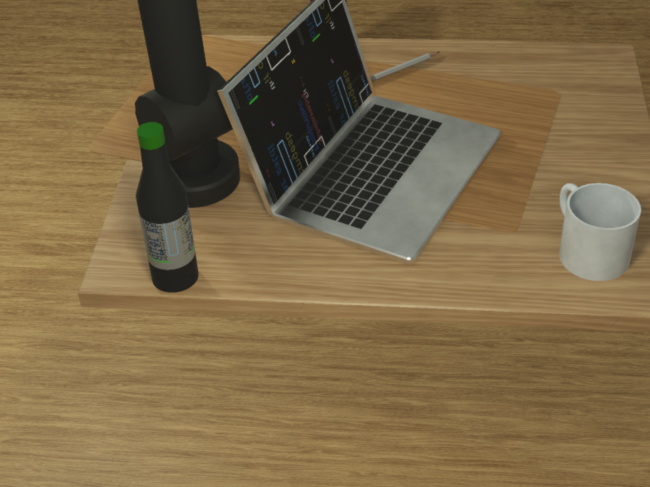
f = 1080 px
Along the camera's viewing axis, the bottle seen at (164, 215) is 1.3 meters out.
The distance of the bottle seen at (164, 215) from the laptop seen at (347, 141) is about 0.4 meters.
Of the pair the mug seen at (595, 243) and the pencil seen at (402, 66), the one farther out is the pencil.
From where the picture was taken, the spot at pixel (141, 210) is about 1.3 meters away.
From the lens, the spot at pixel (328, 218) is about 1.4 meters away.
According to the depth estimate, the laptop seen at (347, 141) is 1.6 meters from the camera.
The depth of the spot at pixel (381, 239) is 1.4 meters.
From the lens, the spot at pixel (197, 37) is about 1.4 meters away.
